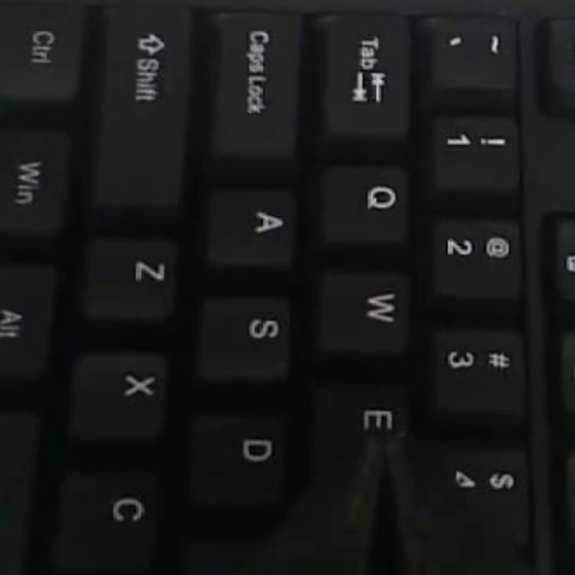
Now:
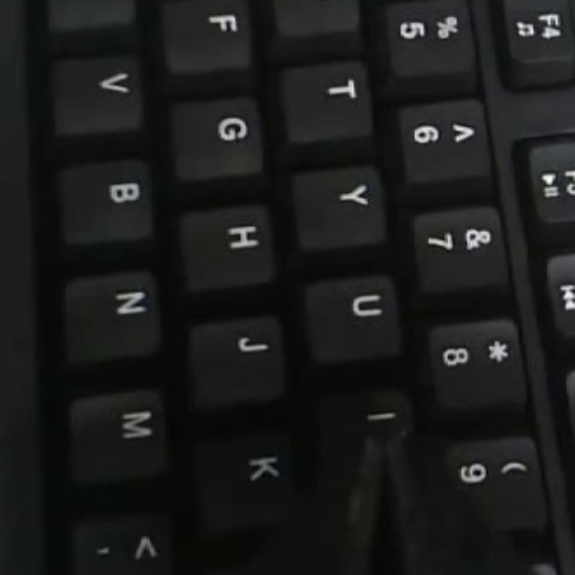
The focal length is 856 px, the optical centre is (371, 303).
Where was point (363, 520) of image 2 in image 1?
on the gripper
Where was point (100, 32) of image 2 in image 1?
[110, 571]
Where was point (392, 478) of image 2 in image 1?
on the gripper
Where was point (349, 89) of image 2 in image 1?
out of view
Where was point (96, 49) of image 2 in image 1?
out of view
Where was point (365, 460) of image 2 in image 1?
on the gripper
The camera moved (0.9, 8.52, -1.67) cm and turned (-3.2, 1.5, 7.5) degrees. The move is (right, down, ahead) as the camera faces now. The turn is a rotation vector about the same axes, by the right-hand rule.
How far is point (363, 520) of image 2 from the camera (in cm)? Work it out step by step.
Match in image 1: it moves with the camera, so can't triangulate
Depth by eye ≈ 9.1 cm
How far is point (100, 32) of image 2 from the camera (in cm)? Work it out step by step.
Match in image 1: (110, 571)
Lens distortion: small
With the camera's turn undone = (110, 571) rotated by (3.2, -1.5, -7.5) degrees = (124, 554)
Parallax in y = 554 - 32 = 522 px
Pixels from centre = 554 - 303 = 251 px
Depth = (focal length × move down - pixels from centre × move ahead) / parallax = (856 × 8.52 - 251 × (-1.67)) / 522 = (7293.12 - (-419.17)) / 522 = 7712.29 / 522 = 14.8 cm
